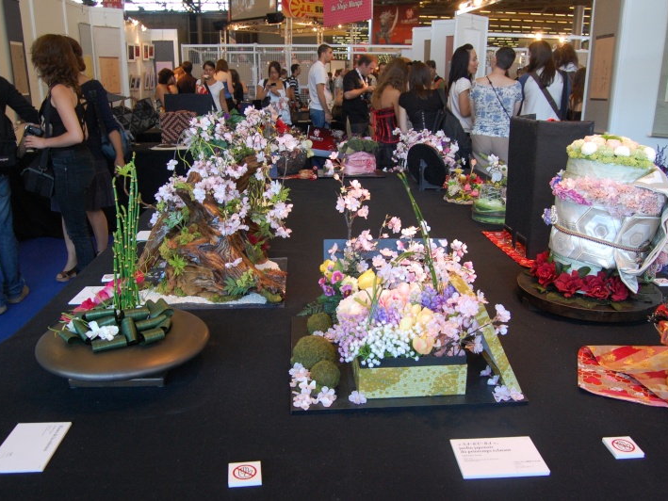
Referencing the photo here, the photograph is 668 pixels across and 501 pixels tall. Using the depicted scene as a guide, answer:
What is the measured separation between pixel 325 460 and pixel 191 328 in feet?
1.62

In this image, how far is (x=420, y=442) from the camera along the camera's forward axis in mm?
1141

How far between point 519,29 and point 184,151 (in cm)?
1956

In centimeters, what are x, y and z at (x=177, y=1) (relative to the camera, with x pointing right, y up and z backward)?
(-583, 929, -2245)

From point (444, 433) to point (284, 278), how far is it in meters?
0.97

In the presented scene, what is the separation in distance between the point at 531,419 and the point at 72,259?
3245 millimetres

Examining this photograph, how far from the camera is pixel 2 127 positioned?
2913mm

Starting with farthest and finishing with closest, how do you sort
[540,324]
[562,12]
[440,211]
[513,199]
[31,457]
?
[562,12]
[440,211]
[513,199]
[540,324]
[31,457]

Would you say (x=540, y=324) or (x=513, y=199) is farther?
(x=513, y=199)

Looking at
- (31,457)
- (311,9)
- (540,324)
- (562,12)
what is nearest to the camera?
(31,457)

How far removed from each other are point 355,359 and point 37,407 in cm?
67

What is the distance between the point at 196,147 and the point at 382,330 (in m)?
1.15

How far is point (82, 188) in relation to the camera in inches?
128

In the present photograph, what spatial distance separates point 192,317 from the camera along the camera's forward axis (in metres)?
1.47

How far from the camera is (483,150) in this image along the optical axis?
4.04m

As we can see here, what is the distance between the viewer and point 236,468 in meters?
1.05

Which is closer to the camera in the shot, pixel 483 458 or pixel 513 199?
pixel 483 458

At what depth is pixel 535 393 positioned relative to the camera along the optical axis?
4.36 ft

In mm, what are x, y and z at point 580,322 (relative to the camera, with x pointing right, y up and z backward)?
(701, -204, -1697)

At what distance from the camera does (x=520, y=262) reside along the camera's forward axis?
2.24m

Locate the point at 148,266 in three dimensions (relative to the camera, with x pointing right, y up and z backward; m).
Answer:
(-0.61, -0.05, -1.99)

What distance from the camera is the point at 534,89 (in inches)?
160

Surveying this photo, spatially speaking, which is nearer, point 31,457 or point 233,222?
point 31,457
